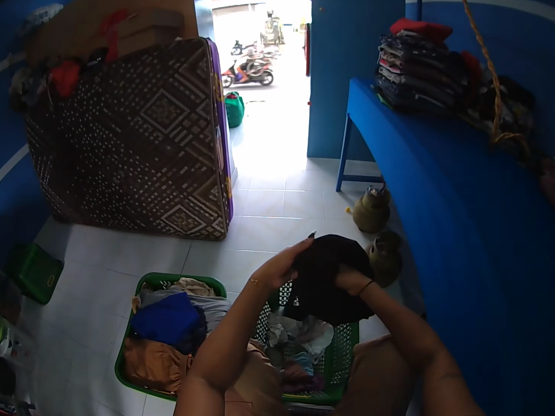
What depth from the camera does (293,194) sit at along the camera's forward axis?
5.837ft

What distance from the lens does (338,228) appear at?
151.7cm

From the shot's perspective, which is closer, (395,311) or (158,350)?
(395,311)

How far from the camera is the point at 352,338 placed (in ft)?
2.602

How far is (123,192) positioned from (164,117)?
2.028 feet

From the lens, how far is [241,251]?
142.2cm

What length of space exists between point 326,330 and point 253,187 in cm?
121.2

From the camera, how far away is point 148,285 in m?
0.936

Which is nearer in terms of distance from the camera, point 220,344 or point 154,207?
point 220,344

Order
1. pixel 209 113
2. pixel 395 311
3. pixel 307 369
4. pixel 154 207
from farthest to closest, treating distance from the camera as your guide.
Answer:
pixel 154 207 → pixel 209 113 → pixel 307 369 → pixel 395 311

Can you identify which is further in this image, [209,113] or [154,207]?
[154,207]

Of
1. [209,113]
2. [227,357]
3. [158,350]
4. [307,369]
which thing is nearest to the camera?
[227,357]

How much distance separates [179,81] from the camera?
93.1 centimetres

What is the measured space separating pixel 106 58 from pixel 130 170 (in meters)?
0.721

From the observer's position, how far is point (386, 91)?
32.17 inches

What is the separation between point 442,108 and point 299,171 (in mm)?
1370

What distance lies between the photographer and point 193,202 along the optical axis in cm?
127.6

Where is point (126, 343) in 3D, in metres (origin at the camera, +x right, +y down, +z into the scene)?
(-0.611, 0.562, 0.697)

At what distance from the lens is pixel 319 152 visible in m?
1.997

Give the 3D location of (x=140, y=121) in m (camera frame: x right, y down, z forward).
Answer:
(-0.739, -0.471, 1.055)

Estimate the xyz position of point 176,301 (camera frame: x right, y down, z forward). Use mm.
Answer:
(-396, 372, 811)

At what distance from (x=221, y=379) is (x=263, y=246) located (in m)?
1.164

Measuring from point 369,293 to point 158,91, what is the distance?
1.223m
